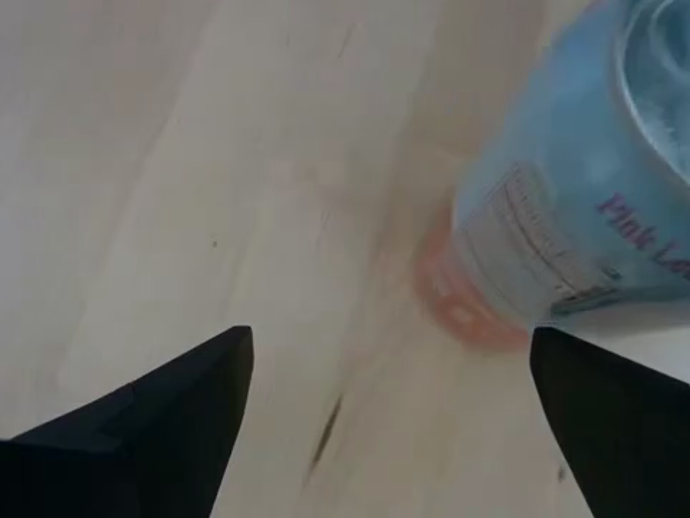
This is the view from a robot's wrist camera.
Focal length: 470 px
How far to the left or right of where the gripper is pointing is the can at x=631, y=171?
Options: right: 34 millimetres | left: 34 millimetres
right: 34 millimetres

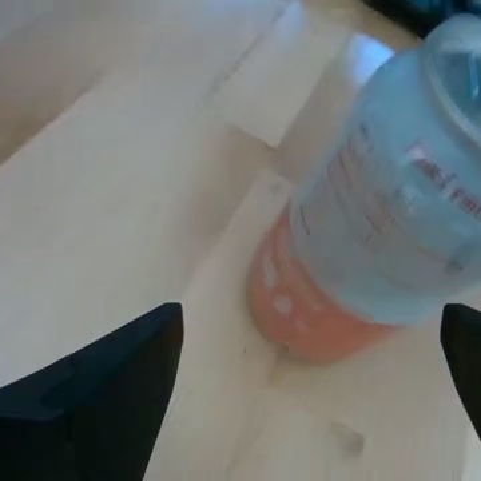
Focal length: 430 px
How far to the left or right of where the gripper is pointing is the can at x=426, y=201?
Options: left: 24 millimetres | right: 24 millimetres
right: 24 millimetres

